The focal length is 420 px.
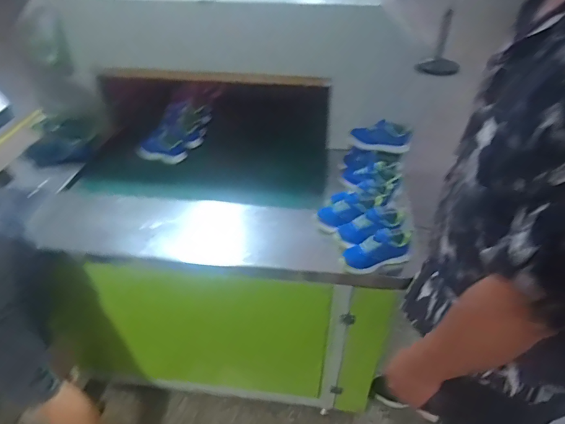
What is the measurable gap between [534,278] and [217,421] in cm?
133.2

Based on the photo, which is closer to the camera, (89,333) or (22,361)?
(22,361)

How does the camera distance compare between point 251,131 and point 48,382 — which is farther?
point 251,131

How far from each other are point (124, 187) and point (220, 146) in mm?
361

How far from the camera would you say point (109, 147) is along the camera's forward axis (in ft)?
4.39

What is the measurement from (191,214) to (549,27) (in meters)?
0.91

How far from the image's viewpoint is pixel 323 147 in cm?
140.7

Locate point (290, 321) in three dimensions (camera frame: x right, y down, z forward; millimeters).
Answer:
(23, 321, 1244)

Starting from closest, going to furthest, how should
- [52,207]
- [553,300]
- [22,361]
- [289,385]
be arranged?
1. [553,300]
2. [22,361]
3. [52,207]
4. [289,385]

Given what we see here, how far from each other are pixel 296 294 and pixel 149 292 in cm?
42.0

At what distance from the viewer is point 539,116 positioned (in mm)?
428

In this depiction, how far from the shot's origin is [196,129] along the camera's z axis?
1.57 metres

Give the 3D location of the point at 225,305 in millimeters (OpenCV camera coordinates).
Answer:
(-165, 274, 1234)

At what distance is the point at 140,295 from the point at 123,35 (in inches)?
33.64

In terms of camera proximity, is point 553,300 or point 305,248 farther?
point 305,248

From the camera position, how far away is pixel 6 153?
4.383 feet

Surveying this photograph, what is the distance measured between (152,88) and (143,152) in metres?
0.25

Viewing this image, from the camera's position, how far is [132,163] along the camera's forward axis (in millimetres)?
1368

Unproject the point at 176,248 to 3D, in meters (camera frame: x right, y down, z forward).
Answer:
(-0.272, 0.093, 1.088)

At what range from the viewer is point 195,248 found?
108.1cm

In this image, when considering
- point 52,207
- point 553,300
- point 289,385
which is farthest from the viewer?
point 289,385

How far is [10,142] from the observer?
1344mm

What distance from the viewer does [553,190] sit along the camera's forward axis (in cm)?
40.5
